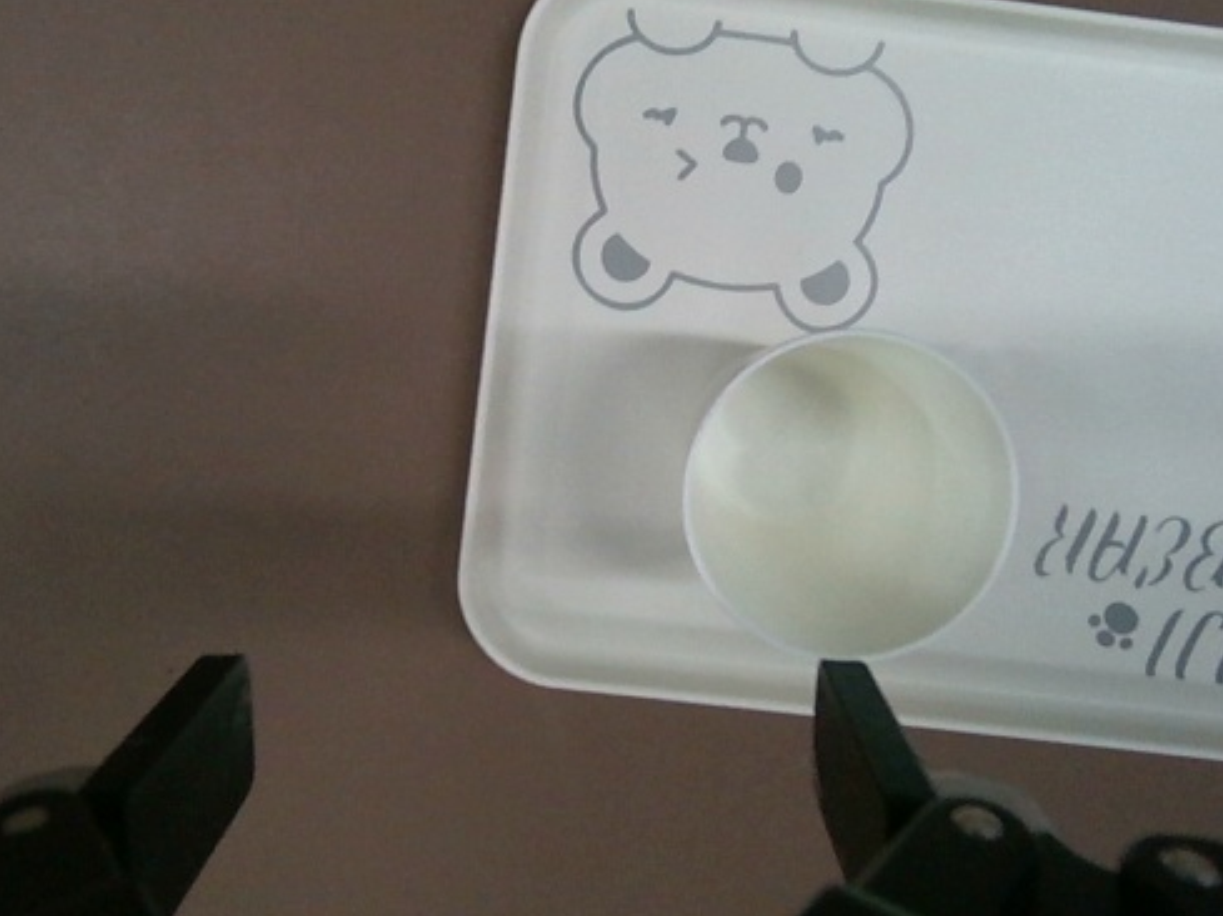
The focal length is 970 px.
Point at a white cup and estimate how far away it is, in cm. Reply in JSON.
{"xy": [849, 466], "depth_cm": 30.3}
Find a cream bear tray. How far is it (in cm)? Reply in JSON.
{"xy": [1121, 211], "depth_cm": 29.9}
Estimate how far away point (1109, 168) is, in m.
0.298
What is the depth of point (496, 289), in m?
0.288
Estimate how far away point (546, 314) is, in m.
0.299
